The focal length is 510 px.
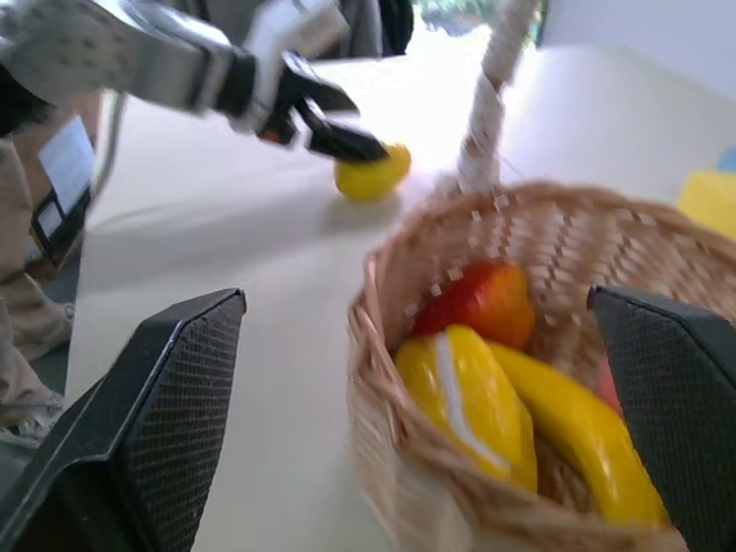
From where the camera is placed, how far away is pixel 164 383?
0.215ft

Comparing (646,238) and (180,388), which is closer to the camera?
(180,388)

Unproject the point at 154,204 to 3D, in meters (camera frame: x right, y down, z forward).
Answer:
(-0.180, -0.060, 0.428)

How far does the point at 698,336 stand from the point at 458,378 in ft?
0.50

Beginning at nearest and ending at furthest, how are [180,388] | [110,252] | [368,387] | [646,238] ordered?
1. [180,388]
2. [368,387]
3. [646,238]
4. [110,252]

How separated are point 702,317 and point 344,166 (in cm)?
35.2

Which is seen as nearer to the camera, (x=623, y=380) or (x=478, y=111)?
(x=623, y=380)

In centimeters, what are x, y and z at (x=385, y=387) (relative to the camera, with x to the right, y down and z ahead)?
(0.6, 3.8, 17.2)

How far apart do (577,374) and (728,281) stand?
9.1 centimetres

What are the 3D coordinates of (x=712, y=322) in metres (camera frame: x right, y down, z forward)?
(0.051, 0.007, 0.073)

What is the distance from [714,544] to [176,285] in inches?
13.36

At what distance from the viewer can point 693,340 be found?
7.1 cm

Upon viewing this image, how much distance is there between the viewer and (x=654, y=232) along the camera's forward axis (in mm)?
254

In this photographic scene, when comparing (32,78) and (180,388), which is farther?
(32,78)

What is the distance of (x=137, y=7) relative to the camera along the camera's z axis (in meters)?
0.30

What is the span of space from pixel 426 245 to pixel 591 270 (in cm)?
10.2

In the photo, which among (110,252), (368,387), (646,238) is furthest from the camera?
(110,252)

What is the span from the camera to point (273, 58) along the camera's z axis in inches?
13.40

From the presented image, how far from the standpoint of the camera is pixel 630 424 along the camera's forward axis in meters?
0.09

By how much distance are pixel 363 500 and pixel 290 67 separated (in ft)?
0.91

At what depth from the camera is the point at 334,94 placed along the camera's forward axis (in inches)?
14.91

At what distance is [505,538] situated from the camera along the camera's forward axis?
14.2 cm

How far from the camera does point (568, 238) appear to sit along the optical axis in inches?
10.91
